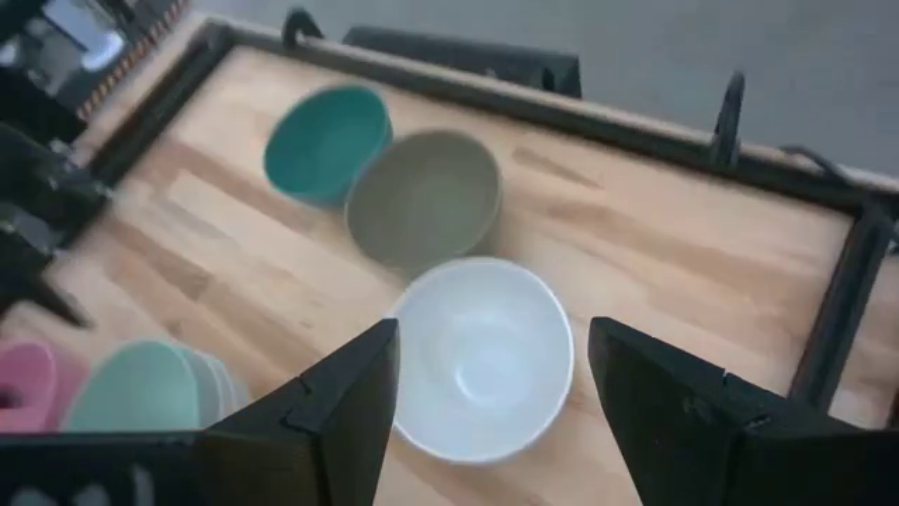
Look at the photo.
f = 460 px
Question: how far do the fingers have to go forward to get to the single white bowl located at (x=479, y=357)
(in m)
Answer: Approximately 0.24 meters

